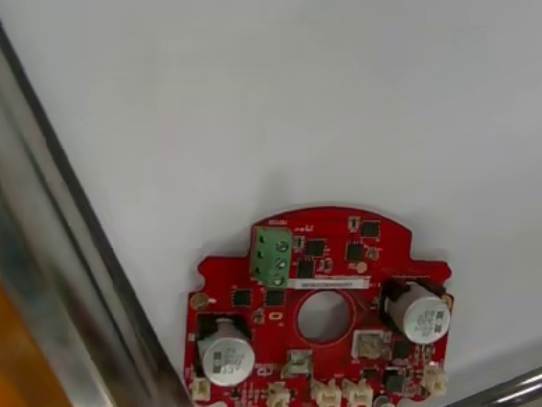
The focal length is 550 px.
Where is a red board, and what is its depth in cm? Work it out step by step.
Pixel: (272, 335)
Opposite edges: (186, 327), (447, 341)
Apparent span = sqrt((447 - 186)^2 + (341 - 327)^2) = 261 px
Physical span: about 9.1 cm
Distance = focal length * physical span / apparent span = 550 * 9.1 / 261 = 19.2 cm
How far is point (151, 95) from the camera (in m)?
0.159
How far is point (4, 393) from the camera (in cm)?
18.1
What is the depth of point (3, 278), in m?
0.140
